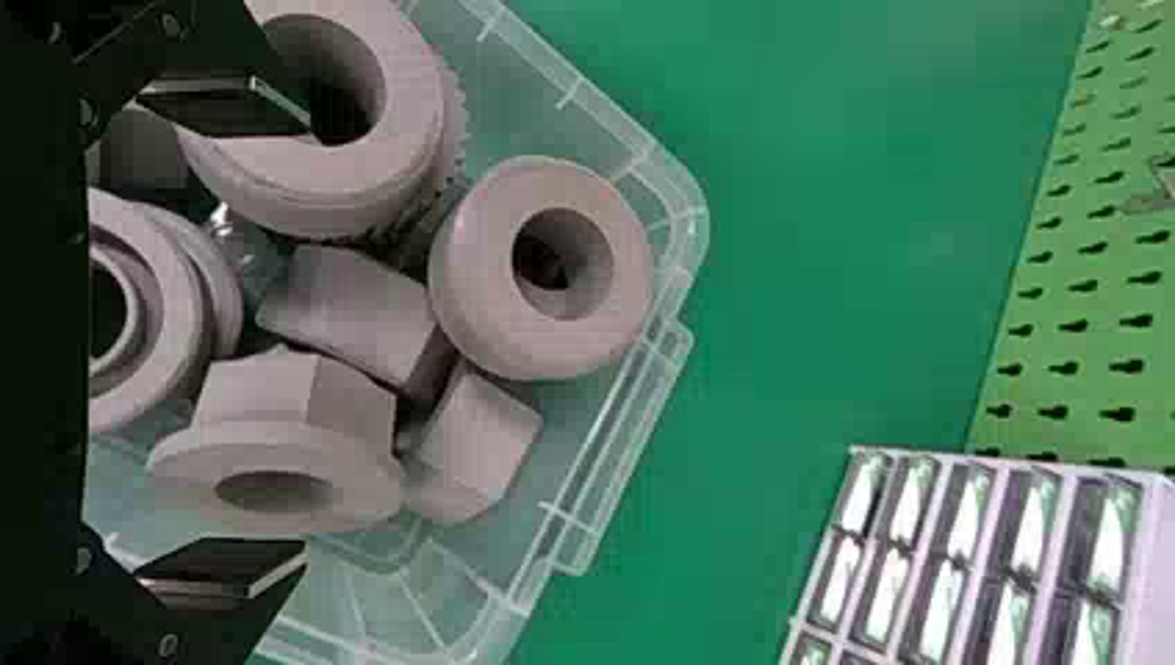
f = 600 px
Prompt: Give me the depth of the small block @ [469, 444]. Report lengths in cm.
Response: Approx. 30.1 cm.

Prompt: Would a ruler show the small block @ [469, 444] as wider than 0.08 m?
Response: No.

